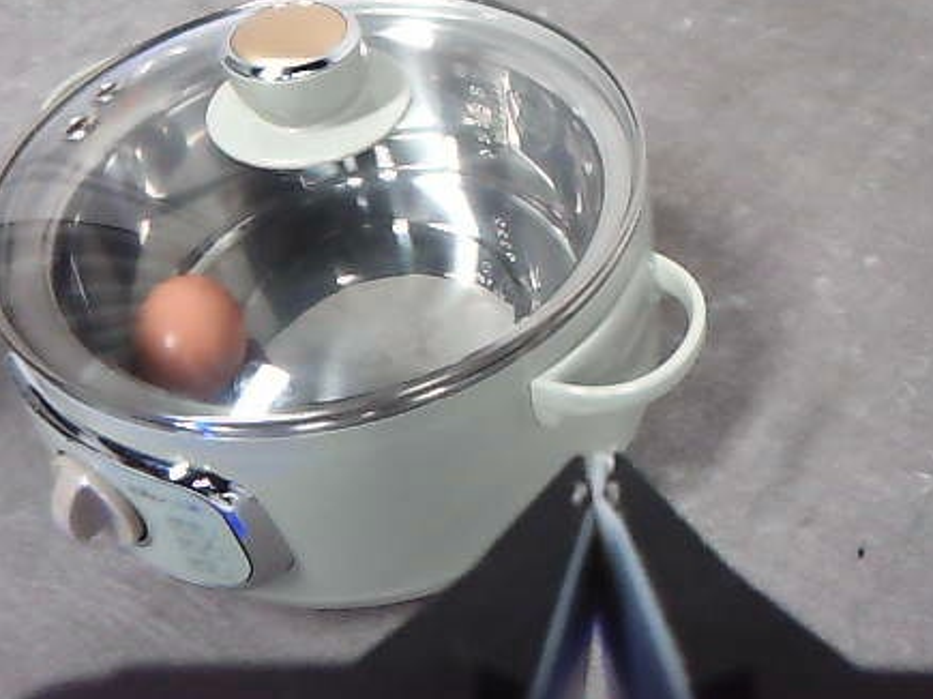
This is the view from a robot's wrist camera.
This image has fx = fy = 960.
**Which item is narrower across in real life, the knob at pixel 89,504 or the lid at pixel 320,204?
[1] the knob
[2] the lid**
1

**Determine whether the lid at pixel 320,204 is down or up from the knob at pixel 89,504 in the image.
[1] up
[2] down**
1

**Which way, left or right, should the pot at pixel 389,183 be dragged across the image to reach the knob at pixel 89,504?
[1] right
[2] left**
2

